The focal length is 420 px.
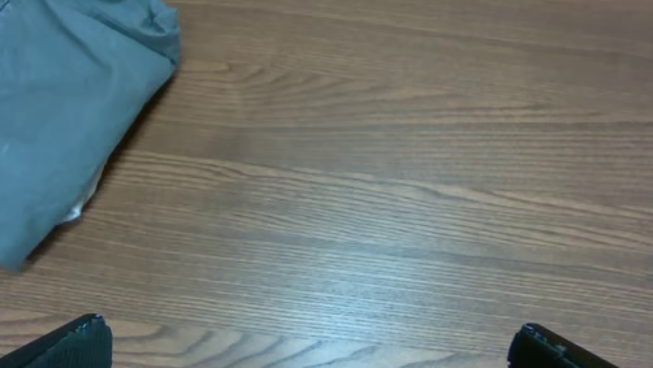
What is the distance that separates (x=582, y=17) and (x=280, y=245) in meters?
0.51

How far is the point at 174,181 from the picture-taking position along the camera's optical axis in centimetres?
40.4

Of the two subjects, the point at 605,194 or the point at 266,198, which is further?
the point at 605,194

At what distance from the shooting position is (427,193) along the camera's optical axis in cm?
43.3

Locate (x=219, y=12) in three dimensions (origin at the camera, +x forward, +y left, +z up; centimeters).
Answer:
(50.2, 12.8, 20.5)

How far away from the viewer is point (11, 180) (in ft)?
1.05

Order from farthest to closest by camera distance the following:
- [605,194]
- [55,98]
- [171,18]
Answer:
[605,194]
[171,18]
[55,98]

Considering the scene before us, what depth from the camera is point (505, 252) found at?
415 millimetres

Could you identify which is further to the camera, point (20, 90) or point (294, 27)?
point (294, 27)

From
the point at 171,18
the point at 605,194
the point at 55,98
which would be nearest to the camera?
the point at 55,98

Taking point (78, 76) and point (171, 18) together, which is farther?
point (171, 18)

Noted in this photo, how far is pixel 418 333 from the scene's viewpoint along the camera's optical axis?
37.3cm

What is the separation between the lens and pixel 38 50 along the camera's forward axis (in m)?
0.36

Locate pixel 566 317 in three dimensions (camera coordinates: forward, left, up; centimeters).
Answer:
(39.6, -22.3, -12.5)

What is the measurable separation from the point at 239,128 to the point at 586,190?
1.228 feet

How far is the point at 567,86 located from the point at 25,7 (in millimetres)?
581

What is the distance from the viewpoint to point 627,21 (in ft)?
1.91

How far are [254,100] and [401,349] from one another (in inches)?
11.31

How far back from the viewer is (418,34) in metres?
0.53

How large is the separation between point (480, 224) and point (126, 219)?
34.1 centimetres

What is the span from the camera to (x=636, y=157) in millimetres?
485

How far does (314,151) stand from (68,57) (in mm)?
238

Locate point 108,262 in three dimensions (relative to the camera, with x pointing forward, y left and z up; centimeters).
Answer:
(36.4, 19.2, -6.9)
